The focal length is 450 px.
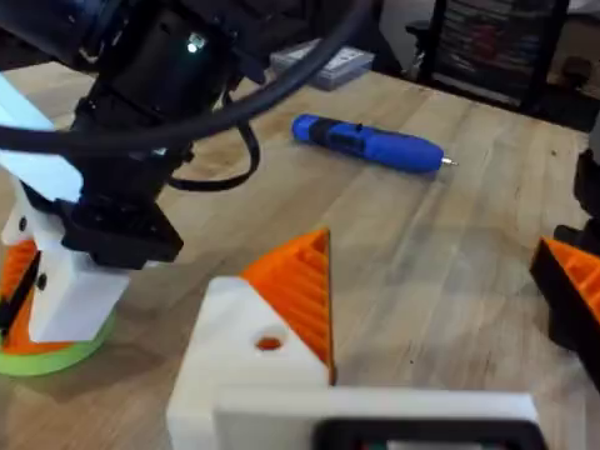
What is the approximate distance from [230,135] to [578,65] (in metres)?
1.665

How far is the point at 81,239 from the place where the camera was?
22.9 cm

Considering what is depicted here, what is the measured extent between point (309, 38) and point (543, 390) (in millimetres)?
842

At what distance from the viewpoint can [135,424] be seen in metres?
0.291

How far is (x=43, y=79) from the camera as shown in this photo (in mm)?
584

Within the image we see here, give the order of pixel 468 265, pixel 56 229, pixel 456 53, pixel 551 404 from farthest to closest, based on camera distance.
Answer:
1. pixel 456 53
2. pixel 468 265
3. pixel 551 404
4. pixel 56 229

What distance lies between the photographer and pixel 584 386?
0.342 metres

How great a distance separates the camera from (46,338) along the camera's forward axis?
255mm

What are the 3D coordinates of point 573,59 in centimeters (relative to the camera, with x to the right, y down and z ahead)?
(106.4, -64.6, 172.4)

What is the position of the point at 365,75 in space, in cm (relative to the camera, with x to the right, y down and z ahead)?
(13.3, -30.1, 91.5)

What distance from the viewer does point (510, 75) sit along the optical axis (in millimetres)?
1590

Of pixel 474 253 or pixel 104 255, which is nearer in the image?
pixel 104 255

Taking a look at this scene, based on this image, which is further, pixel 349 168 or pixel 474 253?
pixel 349 168

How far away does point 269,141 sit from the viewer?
631 mm

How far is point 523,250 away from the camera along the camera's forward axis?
19.01 inches

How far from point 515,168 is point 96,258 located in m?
0.590

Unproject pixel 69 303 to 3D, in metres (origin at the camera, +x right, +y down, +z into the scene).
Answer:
(-0.122, 0.041, 0.248)

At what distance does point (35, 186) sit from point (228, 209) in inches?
10.77

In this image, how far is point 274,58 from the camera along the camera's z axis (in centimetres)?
84.9

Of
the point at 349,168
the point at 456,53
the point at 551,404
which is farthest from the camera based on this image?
the point at 456,53

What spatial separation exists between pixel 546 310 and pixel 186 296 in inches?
12.70

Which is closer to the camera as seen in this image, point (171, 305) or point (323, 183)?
point (171, 305)

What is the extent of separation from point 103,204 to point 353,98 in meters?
0.633
